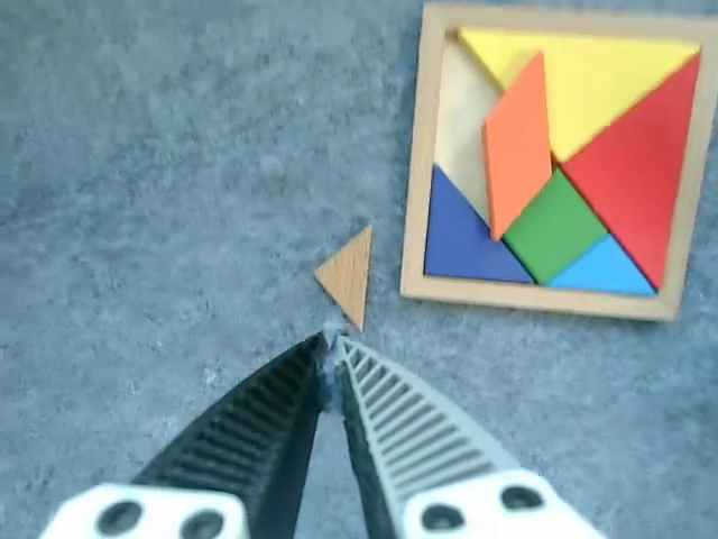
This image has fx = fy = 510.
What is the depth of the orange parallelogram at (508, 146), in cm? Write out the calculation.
True span ≈ 2.7 cm
Edges: (484, 148), (549, 143)
Apparent span = √((549 - 484)² + (148 - 143)²) = 65 px
Distance = focal length × true span / apparent span = 510 × 2.7 / 65 = 21.2 cm
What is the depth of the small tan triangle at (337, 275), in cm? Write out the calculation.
True span ≈ 2.4 cm
Edges: (314, 273), (366, 278)
Apparent span = √((366 - 314)² + (278 - 273)²) = 52 px
Distance = focal length × true span / apparent span = 510 × 2.4 / 52 = 23.5 cm
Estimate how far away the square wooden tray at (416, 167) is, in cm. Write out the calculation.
True span ≈ 12.2 cm
Edges: (410, 147), (703, 171)
Apparent span = √((703 - 410)² + (171 - 147)²) = 294 px
Distance = focal length × true span / apparent span = 510 × 12.2 / 294 = 21.2 cm
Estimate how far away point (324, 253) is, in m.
0.23
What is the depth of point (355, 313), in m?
0.23
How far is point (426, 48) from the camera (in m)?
0.21
